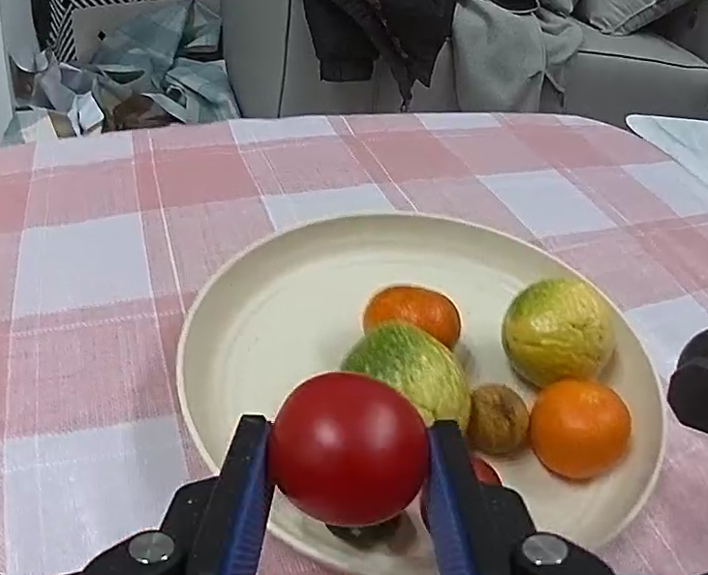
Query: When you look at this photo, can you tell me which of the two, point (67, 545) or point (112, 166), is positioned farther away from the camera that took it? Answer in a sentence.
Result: Of point (67, 545) and point (112, 166), the one sitting further away is point (112, 166).
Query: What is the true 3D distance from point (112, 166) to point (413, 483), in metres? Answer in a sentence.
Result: The distance separating point (112, 166) and point (413, 483) is roughly 0.324m.
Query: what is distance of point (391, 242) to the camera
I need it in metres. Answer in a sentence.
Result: Point (391, 242) has a depth from the camera of 0.299m.
